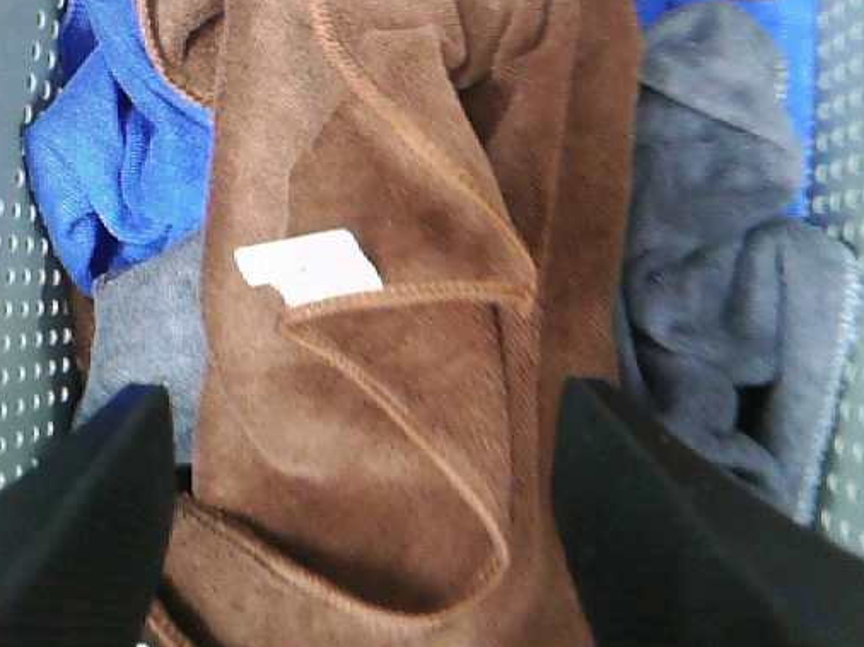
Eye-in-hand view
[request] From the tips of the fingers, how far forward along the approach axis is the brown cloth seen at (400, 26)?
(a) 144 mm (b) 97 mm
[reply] (a)
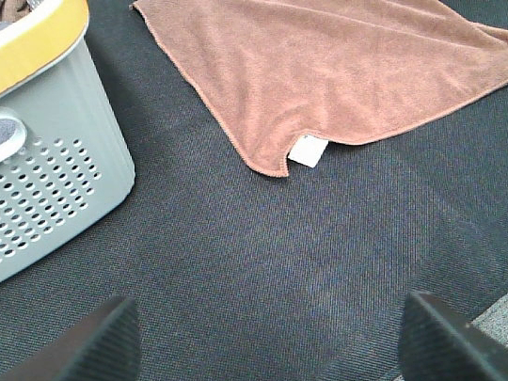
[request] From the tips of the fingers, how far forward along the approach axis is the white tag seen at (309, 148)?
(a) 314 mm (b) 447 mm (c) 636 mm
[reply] (a)
